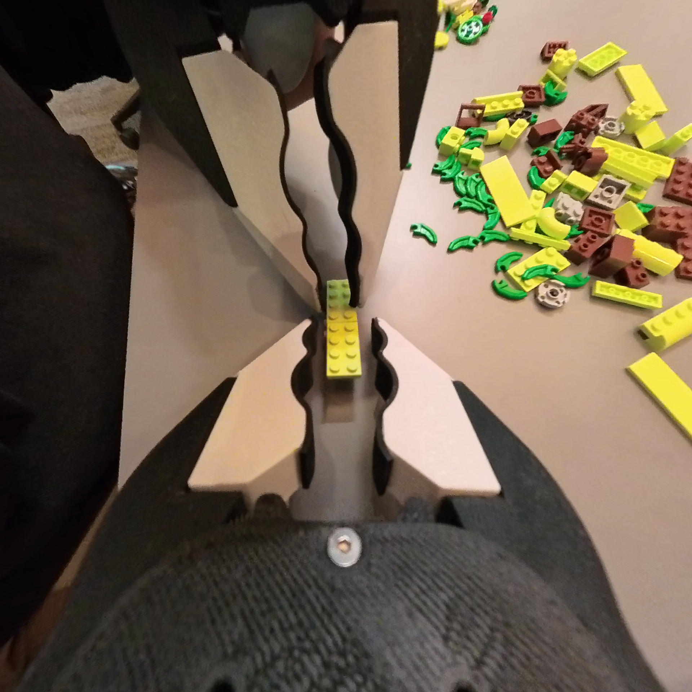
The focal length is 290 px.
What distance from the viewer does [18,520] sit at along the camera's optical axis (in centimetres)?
12.8

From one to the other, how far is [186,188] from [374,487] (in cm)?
22.4

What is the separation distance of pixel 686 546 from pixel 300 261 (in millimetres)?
206

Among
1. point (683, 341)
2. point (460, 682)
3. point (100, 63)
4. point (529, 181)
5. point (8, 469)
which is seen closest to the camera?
point (460, 682)

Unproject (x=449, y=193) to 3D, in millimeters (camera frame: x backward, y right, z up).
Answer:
(-189, 67, 100)

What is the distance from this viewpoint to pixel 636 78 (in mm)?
207

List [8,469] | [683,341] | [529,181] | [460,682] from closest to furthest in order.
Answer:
[460,682] → [8,469] → [683,341] → [529,181]

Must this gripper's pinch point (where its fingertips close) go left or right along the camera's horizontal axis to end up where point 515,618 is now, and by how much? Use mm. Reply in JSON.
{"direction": "right", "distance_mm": 25}

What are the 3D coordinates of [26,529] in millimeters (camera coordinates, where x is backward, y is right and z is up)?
(-130, -143, -82)

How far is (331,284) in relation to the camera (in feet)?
0.523

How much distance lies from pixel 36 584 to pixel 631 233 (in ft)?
1.234

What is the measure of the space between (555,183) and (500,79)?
11.0cm

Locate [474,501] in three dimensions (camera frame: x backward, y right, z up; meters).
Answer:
(-0.061, 0.027, -0.033)

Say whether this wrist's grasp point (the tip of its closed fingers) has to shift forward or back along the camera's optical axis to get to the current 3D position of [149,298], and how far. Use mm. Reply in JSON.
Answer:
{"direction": "forward", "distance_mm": 22}

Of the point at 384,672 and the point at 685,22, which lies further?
the point at 685,22

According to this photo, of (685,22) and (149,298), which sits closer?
(149,298)

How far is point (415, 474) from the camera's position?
0.217 feet

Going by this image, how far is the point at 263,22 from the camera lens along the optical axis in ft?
0.320

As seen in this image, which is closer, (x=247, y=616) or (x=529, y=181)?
(x=247, y=616)

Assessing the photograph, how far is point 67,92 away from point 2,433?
206.0cm

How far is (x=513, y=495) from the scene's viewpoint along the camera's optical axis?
0.062 m

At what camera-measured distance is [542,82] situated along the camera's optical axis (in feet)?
0.697

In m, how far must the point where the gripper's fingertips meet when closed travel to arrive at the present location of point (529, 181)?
0.156

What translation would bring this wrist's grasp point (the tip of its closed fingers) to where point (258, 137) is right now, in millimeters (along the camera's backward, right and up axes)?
(56, -29, 55)

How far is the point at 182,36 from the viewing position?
0.264 ft

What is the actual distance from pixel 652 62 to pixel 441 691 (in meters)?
0.380

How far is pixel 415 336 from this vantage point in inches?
6.30
